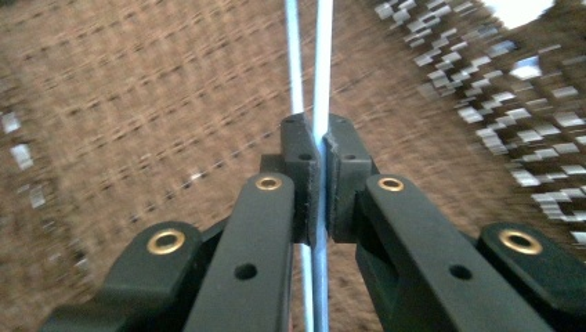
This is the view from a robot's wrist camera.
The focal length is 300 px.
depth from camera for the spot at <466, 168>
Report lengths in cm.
19.7 centimeters.

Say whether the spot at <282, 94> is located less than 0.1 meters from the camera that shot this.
No.

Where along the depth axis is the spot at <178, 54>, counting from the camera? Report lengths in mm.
199 millimeters.

